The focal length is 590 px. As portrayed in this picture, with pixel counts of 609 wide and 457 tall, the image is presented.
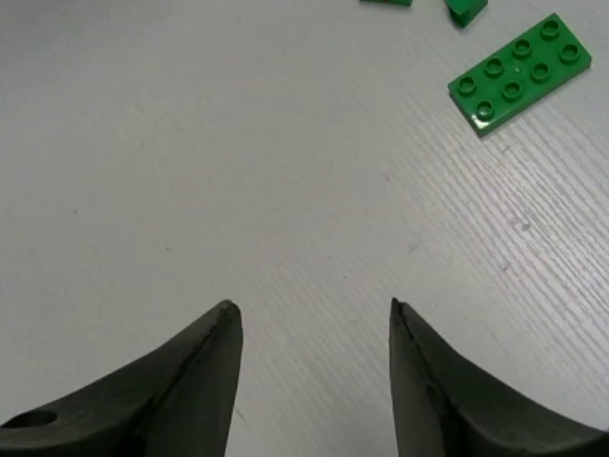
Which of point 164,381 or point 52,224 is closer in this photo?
point 164,381

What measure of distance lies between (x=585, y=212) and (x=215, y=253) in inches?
7.84

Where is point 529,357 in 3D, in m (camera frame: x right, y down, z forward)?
(0.107, 0.061, 0.269)

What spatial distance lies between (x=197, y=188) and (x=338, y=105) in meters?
0.10

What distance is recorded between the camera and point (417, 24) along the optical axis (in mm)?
323

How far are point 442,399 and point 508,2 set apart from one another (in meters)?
0.28

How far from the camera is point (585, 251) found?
26.9 centimetres

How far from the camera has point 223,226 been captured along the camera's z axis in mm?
343

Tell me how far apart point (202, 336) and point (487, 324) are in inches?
7.74

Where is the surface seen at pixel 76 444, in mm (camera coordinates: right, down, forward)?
(-24, 23, 63)

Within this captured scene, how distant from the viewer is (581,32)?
290 millimetres

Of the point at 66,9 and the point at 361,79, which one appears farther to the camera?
the point at 66,9

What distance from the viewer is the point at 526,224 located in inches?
11.09

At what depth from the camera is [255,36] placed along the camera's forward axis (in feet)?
1.18

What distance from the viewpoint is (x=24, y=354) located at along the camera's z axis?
1.239 ft

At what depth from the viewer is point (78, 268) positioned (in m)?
0.38

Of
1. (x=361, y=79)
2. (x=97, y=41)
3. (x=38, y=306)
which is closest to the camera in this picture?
(x=361, y=79)

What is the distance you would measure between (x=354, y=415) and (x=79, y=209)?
8.64 inches

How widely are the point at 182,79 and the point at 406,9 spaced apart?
144 millimetres

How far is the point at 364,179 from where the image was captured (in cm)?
31.7

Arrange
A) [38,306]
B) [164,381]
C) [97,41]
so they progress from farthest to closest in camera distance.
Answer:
[97,41] → [38,306] → [164,381]

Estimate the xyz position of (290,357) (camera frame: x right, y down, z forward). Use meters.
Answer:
(-0.007, 0.069, 0.312)

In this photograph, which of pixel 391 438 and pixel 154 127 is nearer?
pixel 391 438
